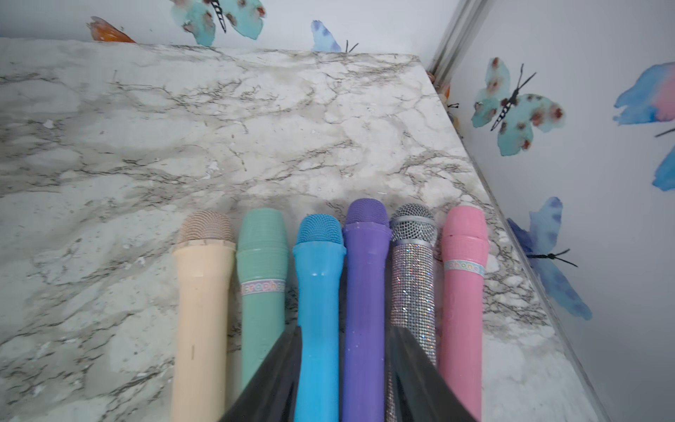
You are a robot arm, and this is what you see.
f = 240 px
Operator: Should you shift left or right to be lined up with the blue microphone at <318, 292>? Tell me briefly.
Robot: To reach the blue microphone at <318, 292>, the hand has to go left.
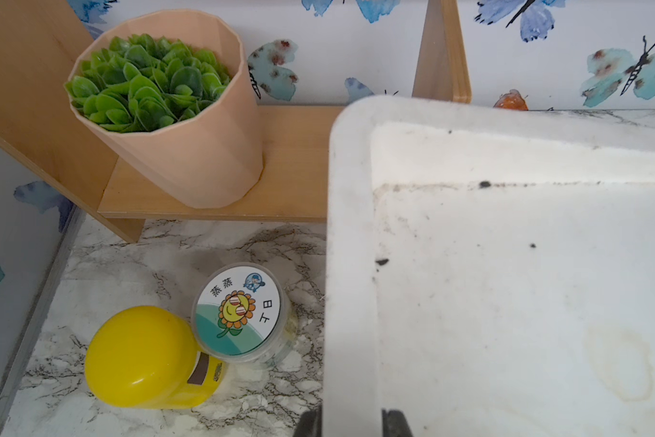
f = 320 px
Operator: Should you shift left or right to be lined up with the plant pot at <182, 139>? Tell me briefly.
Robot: To reach the plant pot at <182, 139>, the hand has to go left.
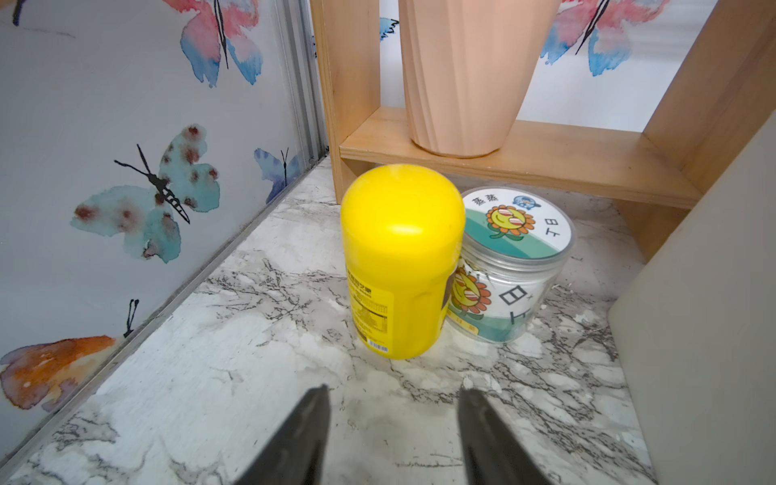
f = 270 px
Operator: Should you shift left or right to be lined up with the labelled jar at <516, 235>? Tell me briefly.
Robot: To reach the labelled jar at <516, 235>, the hand has to go right.
